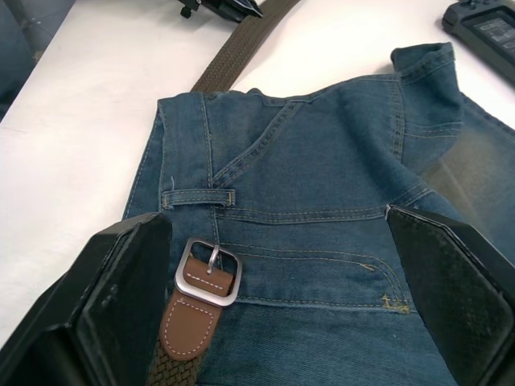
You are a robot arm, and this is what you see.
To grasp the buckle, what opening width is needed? 3.9cm or so.
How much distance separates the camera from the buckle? About 18.2cm.
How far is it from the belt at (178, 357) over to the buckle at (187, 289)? About 3.6cm, straight-line.
